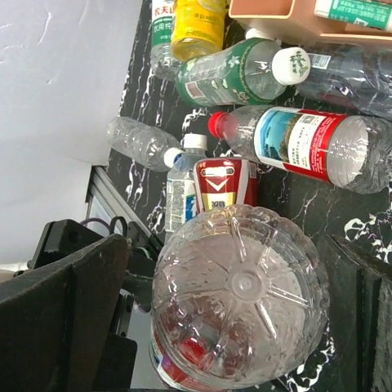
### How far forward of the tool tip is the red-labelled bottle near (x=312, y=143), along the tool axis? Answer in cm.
Around 14.8 centimeters.

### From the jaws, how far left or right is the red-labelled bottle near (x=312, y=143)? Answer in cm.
Right: 7.2 centimeters.

